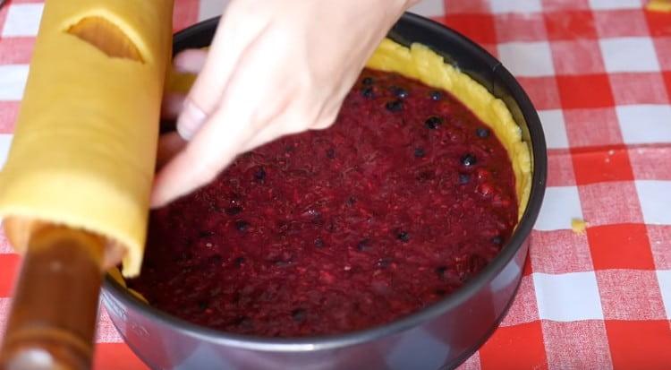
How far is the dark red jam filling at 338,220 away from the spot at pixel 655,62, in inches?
It's about 10.9 in.
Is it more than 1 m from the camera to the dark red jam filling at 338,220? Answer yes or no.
No
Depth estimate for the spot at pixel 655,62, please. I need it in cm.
About 77.9 cm from the camera.
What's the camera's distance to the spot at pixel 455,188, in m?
It's about 0.639 m away.
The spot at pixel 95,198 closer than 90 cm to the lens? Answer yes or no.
Yes
